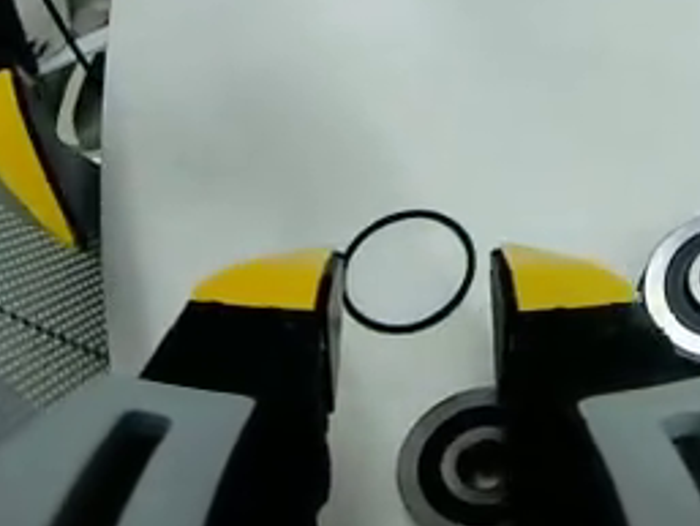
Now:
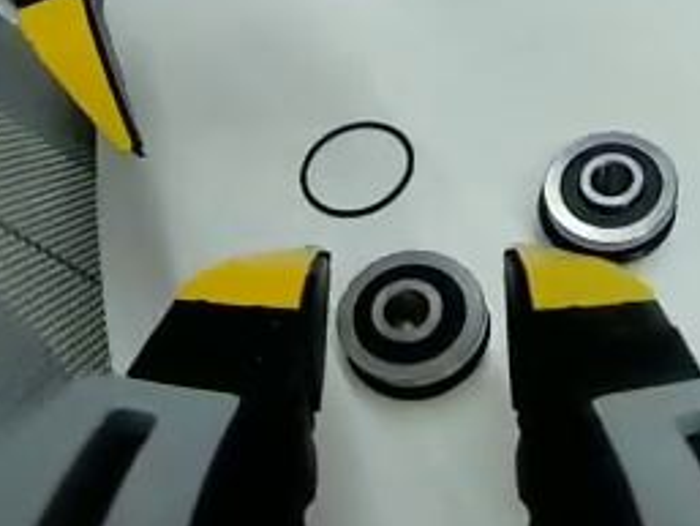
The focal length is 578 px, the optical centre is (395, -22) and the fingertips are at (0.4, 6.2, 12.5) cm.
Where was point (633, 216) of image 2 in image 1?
out of view
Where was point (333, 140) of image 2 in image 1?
[374, 234]
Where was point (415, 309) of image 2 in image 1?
[491, 459]
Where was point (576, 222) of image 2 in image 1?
[685, 334]
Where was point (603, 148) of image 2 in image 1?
out of view
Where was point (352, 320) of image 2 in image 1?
[416, 474]
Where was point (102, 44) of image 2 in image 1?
[35, 130]
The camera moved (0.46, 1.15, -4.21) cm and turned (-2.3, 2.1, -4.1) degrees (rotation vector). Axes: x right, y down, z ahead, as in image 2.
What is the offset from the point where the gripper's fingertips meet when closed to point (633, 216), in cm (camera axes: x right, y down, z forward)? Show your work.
In image 1: out of view, so can't triangulate
Estimated depth ≈ 14.4 cm
Right of the camera ≈ 6.7 cm
Down from the camera ≈ 6.7 cm
From the fingertips = (right, down, depth) - fingertips = (6.7, 6.7, 14.4) - (0.4, 6.2, 12.5) = (6.3, 0.5, 1.9) cm
Would closing now pinch that exact spot? no
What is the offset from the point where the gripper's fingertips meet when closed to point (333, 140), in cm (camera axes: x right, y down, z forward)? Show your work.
In image 1: (374, 234)
Lens distortion: too large to triangulate
Estimated depth ≈ 22.0 cm
Right of the camera = (x - centre x) * depth / focal length = (333 - 395) * 22.0 / 578 = -2.4 cm
Down from the camera = (y - centre y) * depth / focal length = (140 - (-22)) * 22.0 / 578 = 6.2 cm
From the fingertips = (right, down, depth) - fingertips = (-2.4, 6.2, 22.0) - (0.4, 6.2, 12.5) = (-2.8, 0.0, 9.5) cm
Would closing now pinch that exact spot? no
